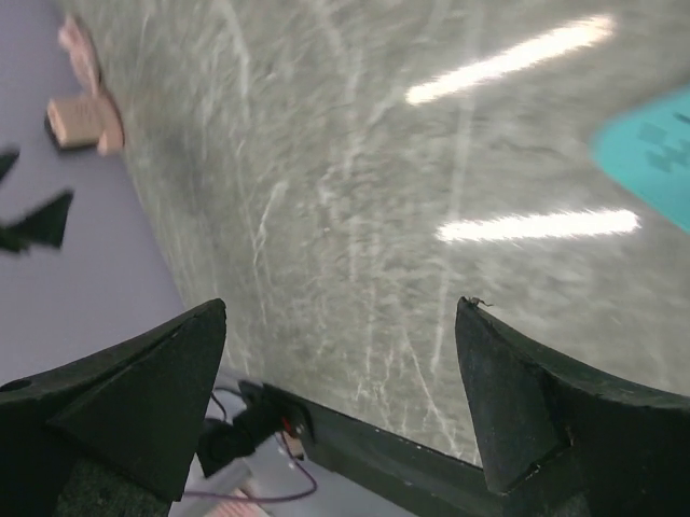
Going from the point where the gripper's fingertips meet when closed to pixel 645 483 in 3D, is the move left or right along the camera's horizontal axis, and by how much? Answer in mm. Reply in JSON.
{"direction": "right", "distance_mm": 43}

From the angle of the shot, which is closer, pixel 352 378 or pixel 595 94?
pixel 595 94

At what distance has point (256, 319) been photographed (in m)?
0.63

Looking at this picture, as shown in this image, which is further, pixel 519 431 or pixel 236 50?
pixel 236 50

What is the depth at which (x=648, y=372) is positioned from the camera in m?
0.27

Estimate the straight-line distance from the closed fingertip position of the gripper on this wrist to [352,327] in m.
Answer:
0.33

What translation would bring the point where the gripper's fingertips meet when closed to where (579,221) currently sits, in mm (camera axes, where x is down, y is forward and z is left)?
(-40, 110, -145)

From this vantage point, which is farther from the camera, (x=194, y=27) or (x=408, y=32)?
(x=194, y=27)

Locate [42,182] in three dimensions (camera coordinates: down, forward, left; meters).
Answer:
(-0.129, 0.729, 0.540)

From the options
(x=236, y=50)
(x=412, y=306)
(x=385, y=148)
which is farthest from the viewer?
(x=236, y=50)

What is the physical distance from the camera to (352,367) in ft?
1.65

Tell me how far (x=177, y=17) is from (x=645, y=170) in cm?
49.4

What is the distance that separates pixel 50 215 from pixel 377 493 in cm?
56.4

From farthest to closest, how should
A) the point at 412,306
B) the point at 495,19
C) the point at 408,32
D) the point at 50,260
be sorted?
the point at 50,260
the point at 412,306
the point at 408,32
the point at 495,19

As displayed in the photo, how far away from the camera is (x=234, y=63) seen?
43.4cm

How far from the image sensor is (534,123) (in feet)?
0.84

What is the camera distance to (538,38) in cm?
23.7

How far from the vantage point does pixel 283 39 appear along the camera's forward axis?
0.37 meters

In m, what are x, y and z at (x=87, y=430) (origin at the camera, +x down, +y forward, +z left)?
(0.031, 0.074, 0.047)

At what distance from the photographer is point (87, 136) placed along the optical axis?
67.2 centimetres

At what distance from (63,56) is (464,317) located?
908 millimetres

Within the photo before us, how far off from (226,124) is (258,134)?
61 mm

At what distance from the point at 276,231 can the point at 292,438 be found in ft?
1.24

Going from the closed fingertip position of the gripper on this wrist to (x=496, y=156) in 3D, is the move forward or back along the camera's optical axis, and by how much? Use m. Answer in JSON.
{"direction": "forward", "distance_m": 0.131}

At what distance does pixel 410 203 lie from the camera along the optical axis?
34.6cm

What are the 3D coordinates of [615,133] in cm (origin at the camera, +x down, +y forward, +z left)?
(-6.0, 20.5, -12.8)

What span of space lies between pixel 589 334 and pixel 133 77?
0.66 metres
